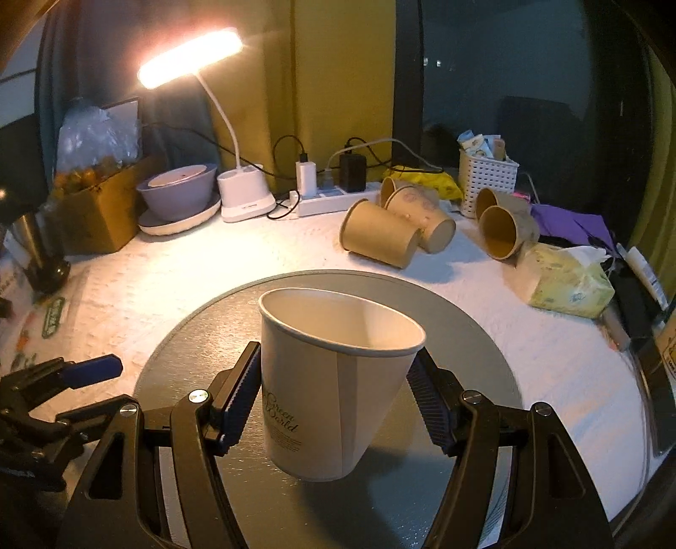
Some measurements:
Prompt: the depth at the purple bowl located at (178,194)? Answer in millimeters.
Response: 366 mm.

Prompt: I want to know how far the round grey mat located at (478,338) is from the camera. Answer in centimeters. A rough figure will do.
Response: The depth is 20 cm.

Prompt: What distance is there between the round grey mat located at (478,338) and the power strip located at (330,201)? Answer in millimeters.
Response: They're about 326 mm apart.

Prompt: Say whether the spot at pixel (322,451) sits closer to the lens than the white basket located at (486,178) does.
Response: yes

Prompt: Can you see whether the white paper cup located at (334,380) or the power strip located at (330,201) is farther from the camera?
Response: That's the power strip.

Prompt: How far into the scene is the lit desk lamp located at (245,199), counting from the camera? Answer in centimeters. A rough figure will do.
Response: I'd say 45 cm.

